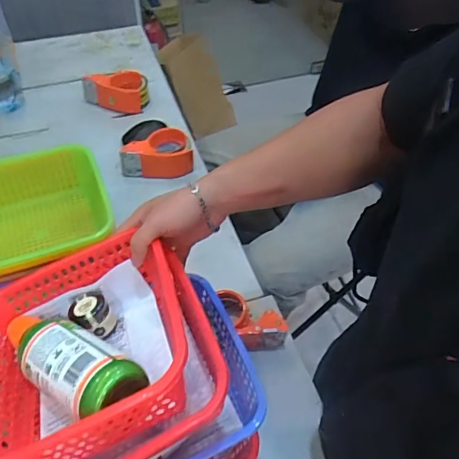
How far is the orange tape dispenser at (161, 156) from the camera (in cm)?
96.3
